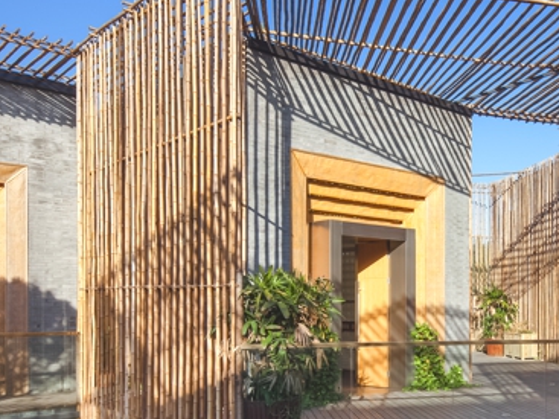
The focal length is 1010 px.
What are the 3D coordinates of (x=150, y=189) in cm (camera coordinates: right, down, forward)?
(-124, -21, 1027)

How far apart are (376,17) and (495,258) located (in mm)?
12388

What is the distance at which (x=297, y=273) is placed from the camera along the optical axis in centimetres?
1083

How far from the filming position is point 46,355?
13226 millimetres

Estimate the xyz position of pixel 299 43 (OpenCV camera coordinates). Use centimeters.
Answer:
(22, -191, 1169)

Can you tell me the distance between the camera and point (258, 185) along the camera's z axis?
11467 millimetres

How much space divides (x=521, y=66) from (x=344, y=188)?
2.68 metres

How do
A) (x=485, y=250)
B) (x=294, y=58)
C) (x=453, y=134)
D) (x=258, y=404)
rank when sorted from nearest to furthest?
1. (x=258, y=404)
2. (x=294, y=58)
3. (x=453, y=134)
4. (x=485, y=250)

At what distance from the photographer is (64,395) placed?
13.2 m

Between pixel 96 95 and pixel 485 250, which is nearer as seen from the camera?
pixel 96 95

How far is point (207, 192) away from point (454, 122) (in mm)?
6298

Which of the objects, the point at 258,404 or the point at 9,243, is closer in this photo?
the point at 258,404

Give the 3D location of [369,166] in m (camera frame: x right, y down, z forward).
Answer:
(1.12, -0.53, 12.75)

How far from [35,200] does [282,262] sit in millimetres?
4051

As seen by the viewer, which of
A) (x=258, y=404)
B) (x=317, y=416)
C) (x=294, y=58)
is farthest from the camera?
(x=294, y=58)

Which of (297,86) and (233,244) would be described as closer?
(233,244)

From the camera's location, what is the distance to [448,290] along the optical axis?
1389 cm

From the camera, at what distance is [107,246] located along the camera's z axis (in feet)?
37.0

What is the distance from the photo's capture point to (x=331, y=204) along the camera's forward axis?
1260 cm

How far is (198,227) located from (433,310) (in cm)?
547

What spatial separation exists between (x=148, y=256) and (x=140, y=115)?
56.3 inches

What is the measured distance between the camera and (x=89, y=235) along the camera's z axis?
464 inches

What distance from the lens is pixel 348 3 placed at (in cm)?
1000
